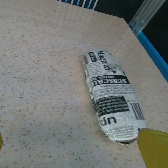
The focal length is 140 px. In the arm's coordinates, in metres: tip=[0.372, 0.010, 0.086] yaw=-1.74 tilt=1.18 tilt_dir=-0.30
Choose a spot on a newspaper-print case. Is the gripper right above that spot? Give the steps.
Newspaper-print case: at (112, 94)
Going straight down, the gripper lands at: (49, 159)
Offset right in the picture ≈ 0.072 m
Offset up in the picture ≈ 0.075 m
Picture right, in the arm's axes = (cos(yaw), sin(yaw)) = (cos(-1.74), sin(-1.74)) = (-0.168, -0.986)
Picture up, in the arm's axes = (-sin(yaw), cos(yaw)) = (0.986, -0.168)
Move = offset right × picture right + offset up × picture up = 0.072 × (-0.168, -0.986) + 0.075 × (0.986, -0.168) = (0.062, -0.084) m
Goal = tip + move = (0.372, 0.010) + (0.062, -0.084) = (0.434, -0.074) m
Length of the move = √(0.062² + (-0.084)²) = 0.104 m
Lined up (within 0.02 m)? 0.104 ≥ 0.02, so no
